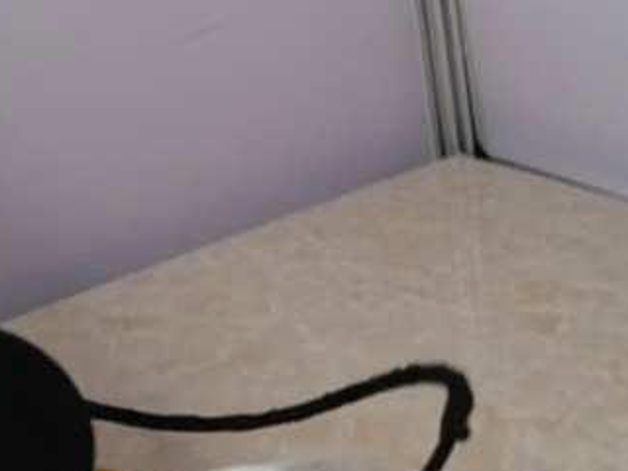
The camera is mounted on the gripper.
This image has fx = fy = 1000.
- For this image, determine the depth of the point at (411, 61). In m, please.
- 1.022 metres.
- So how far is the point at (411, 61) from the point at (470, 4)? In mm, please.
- 85 millimetres
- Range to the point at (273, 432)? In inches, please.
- About 22.8 inches.
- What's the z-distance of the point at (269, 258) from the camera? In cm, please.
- 83.3 centimetres from the camera.
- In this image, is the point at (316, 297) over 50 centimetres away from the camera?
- yes
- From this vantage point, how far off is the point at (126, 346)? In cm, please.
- It's about 72.3 centimetres away.
